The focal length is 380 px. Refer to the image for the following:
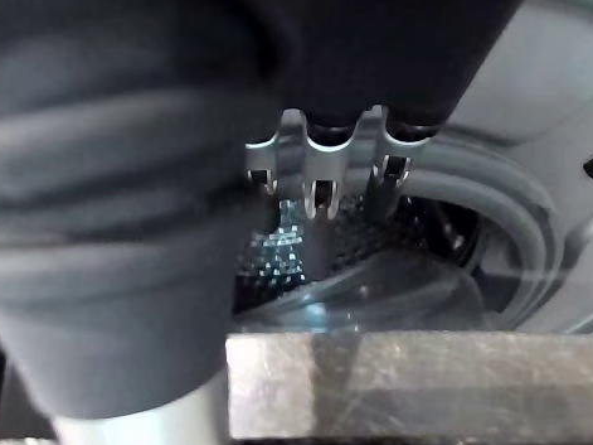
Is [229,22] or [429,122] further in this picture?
[429,122]

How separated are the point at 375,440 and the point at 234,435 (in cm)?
3.7

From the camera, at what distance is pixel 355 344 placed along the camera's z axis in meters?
0.110

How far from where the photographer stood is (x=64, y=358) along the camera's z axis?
0.195 ft

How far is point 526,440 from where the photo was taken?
95mm

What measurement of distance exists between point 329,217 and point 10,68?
0.237 ft

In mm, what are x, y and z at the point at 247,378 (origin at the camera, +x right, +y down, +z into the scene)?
(-14, 43, 103)

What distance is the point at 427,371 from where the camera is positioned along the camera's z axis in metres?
0.105

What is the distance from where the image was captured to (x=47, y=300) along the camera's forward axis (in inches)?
2.21

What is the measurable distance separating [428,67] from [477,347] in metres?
0.084

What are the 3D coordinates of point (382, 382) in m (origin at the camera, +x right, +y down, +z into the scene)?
(0.024, 0.046, 0.104)

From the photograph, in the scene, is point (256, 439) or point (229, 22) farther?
point (256, 439)

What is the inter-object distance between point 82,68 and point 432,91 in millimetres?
53

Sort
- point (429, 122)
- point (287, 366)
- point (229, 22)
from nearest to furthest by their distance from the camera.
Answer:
point (229, 22) → point (429, 122) → point (287, 366)

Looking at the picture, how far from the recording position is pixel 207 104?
2.03 inches

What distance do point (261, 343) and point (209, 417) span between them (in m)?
0.039

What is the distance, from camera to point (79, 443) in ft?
0.211

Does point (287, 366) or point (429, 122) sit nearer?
point (429, 122)

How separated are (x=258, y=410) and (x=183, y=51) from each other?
8.6 cm

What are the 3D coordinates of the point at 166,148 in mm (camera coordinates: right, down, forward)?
(-17, -9, 51)

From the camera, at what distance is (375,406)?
0.327 ft

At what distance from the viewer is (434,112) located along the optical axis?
76mm

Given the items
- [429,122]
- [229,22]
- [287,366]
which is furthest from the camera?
[287,366]
